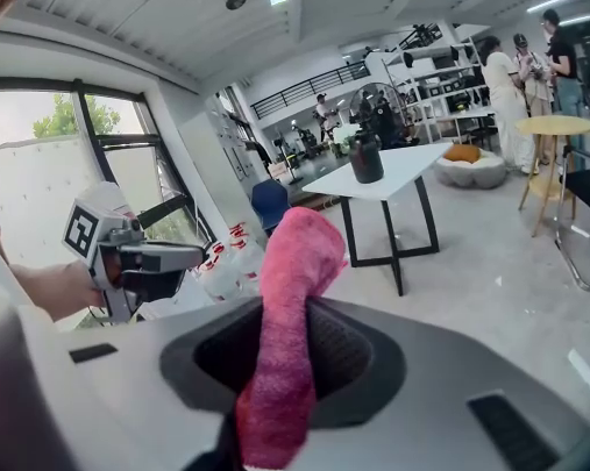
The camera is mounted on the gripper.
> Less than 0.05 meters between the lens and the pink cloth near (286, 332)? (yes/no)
No
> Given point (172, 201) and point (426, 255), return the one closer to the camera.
Point (426, 255)
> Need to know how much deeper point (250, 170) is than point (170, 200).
0.72 meters
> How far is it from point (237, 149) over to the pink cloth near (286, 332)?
2.51 meters
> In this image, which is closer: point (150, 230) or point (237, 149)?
Point (150, 230)
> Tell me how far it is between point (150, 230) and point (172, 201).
0.45 meters
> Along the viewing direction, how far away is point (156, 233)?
1.48 meters
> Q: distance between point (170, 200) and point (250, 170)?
1.19 meters
